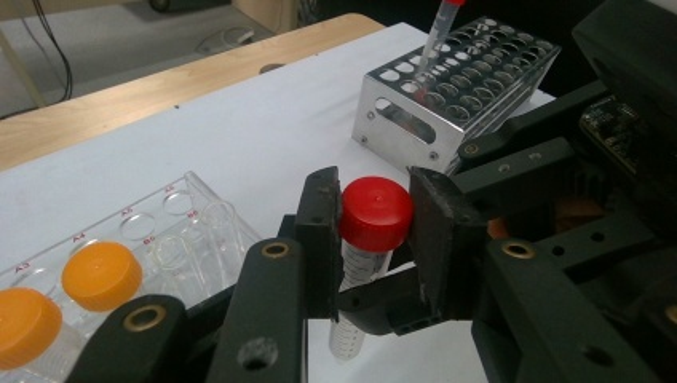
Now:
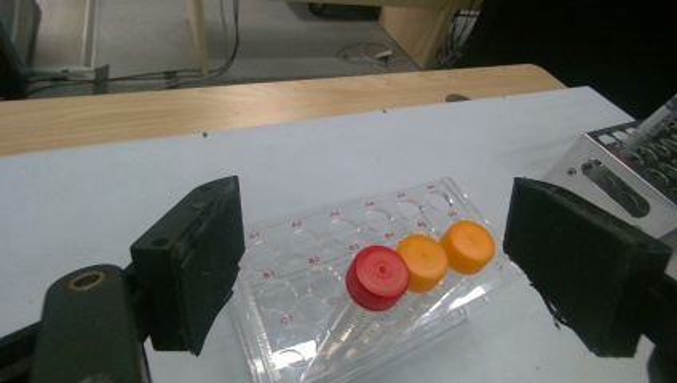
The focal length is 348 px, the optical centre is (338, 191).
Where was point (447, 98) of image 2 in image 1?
[261, 70]
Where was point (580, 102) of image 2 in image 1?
[396, 40]
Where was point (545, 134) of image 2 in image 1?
[361, 82]
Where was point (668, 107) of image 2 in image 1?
[435, 28]
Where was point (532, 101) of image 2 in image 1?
[347, 51]
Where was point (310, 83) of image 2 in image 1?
[91, 98]
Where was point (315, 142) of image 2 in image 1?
[86, 168]
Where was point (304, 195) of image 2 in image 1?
[69, 237]
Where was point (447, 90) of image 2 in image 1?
[262, 62]
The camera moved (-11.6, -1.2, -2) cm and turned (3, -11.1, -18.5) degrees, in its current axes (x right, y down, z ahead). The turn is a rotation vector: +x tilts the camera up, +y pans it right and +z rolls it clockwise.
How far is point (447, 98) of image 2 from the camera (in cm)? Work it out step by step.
Match in image 1: (261, 70)
Lens distortion: small
With the camera's turn undone = (261, 70) rotated by (-3, 11.1, 18.5) degrees = (367, 84)
Disparity in x = 367 - 447 = -80 px
Pixels from centre = 367 - 338 = 29 px
Depth = (focal length * move right - pixels from centre * move ahead) / disparity = (348 * (-11.6) - 29 * (-2)) / (-80) = (-4036.8 - (-58)) / (-80) = -3978.8 / (-80) = 49.7 cm
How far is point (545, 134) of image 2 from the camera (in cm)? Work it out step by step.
Match in image 1: (361, 82)
Lens distortion: small
With the camera's turn undone = (361, 82) rotated by (-3, 11.1, 18.5) degrees = (460, 122)
Disparity in x = 460 - 545 = -85 px
Pixels from centre = 460 - 338 = 122 px
Depth = (focal length * move right - pixels from centre * move ahead) / disparity = (348 * (-11.6) - 122 * (-2)) / (-85) = (-4036.8 - (-244)) / (-85) = -3792.8 / (-85) = 44.6 cm
